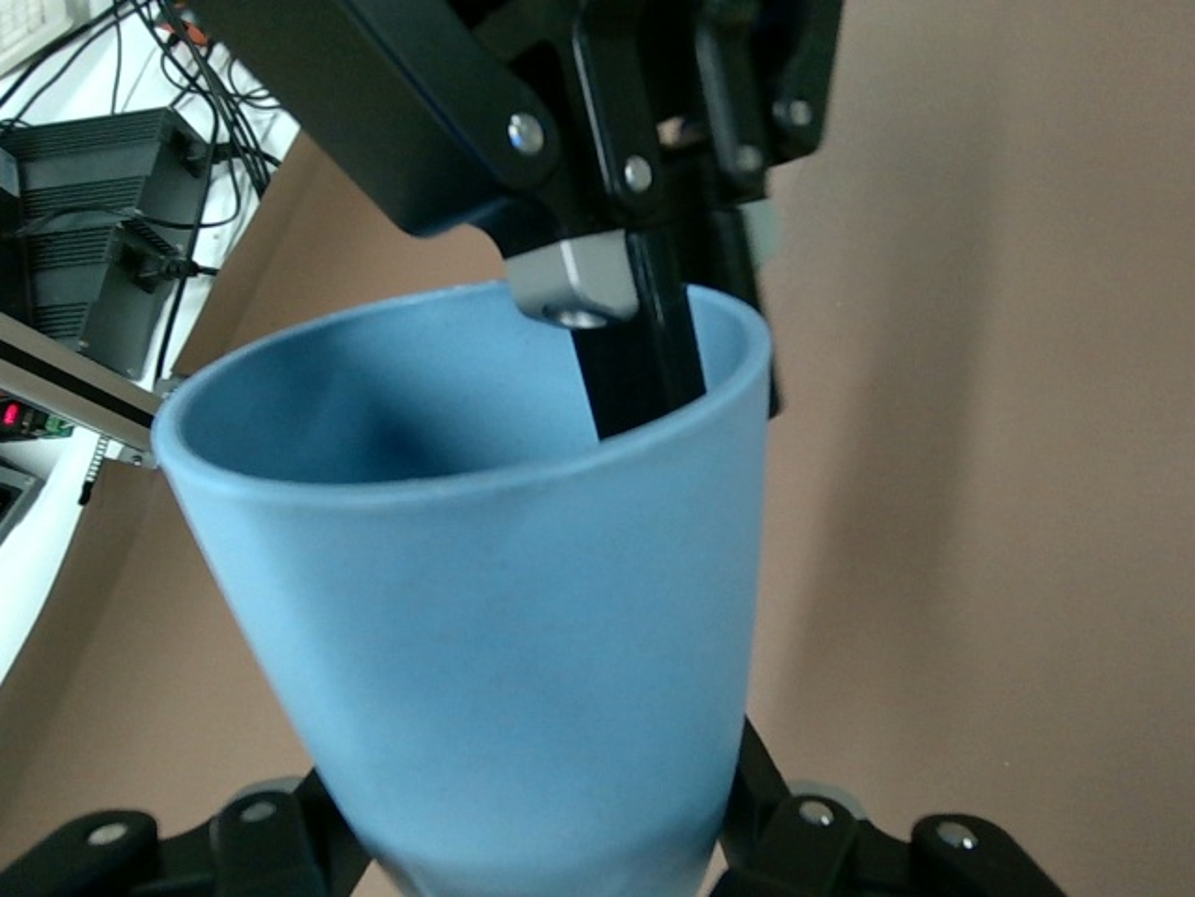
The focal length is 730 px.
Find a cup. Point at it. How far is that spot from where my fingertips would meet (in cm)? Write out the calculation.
Where the fingertips would meet: at (557, 730), depth ≈ 16.4 cm
Cup: at (492, 606), depth ≈ 8.3 cm
Ahead = object depth - fingertip depth = 8.3 - 16.4 = -8.1 cm
Right of the fingertips ≈ -0.2 cm
Down from the fingertips ≈ -4.5 cm
Distance = √(ahead² + right² + down²) = √((-8.1)² + (-0.2)² + (-4.5)²) = 9.3 cm
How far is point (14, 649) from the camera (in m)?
0.510
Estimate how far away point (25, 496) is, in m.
0.549
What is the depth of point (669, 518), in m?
0.087
